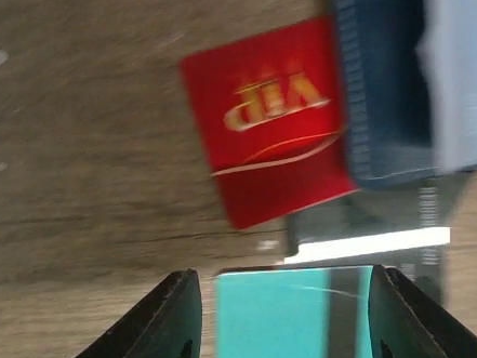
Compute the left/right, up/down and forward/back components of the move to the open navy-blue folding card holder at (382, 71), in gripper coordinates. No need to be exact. Right by 3 centimeters, up by 4 centimeters and forward by 5 centimeters.
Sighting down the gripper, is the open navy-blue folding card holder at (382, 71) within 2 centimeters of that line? No.
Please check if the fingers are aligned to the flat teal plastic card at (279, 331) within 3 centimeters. No.
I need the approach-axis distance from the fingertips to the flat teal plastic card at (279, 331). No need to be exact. 3 centimeters.
